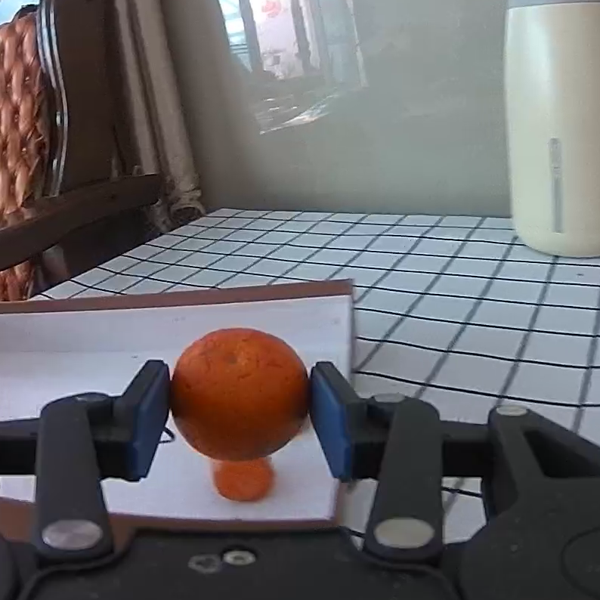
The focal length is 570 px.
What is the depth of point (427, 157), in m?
0.627
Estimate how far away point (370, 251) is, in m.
0.538
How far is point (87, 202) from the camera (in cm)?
70.5
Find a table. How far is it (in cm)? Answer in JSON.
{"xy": [557, 347], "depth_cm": 31.0}
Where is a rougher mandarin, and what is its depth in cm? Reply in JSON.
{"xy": [241, 393], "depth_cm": 12.3}
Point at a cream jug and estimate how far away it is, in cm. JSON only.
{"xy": [576, 104], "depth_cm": 38.5}
